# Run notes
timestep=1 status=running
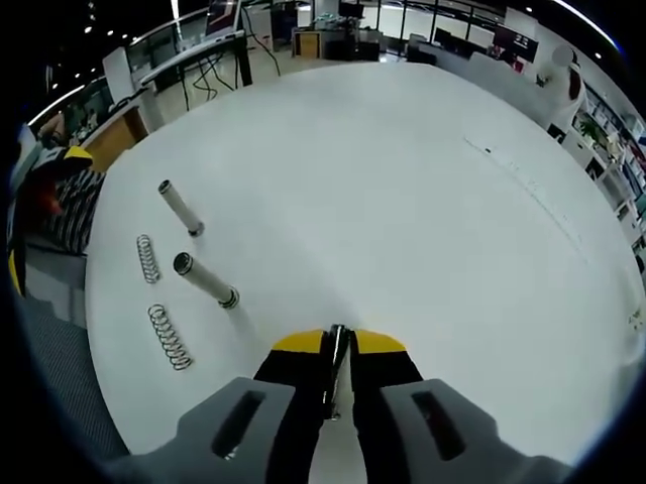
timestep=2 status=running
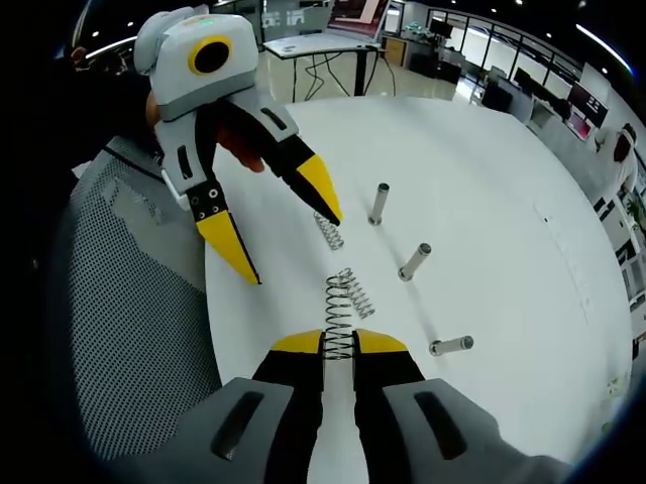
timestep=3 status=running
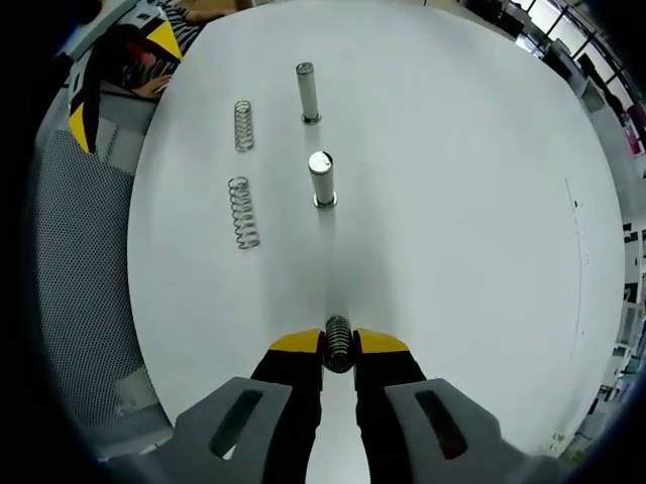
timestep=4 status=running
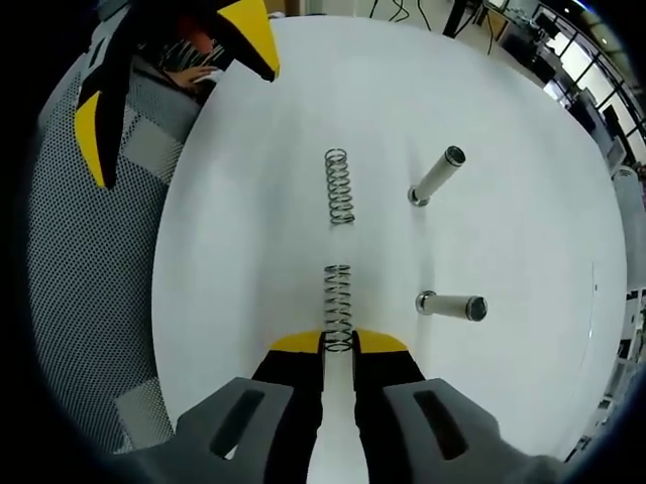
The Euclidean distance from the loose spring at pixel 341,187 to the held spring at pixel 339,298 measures 8 centimetres.
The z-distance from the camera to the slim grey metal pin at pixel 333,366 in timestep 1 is 11 centimetres.
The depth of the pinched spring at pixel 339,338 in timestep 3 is 11 centimetres.
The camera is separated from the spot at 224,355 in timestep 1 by 11 centimetres.
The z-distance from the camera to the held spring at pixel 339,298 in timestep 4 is 13 centimetres.
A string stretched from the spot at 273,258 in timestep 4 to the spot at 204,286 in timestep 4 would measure 6 centimetres.
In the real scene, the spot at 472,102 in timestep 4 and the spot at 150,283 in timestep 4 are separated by 41 centimetres, point to point.
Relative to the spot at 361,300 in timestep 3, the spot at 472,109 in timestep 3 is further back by 3 centimetres.
